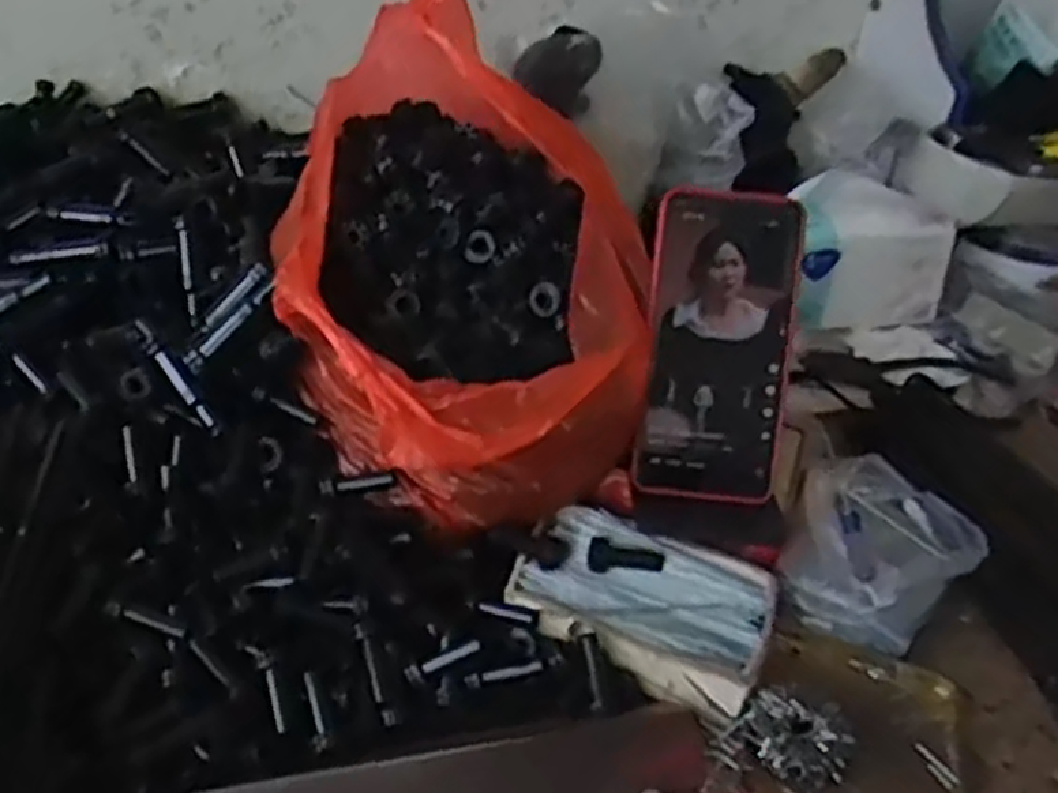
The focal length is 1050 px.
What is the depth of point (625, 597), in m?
0.533
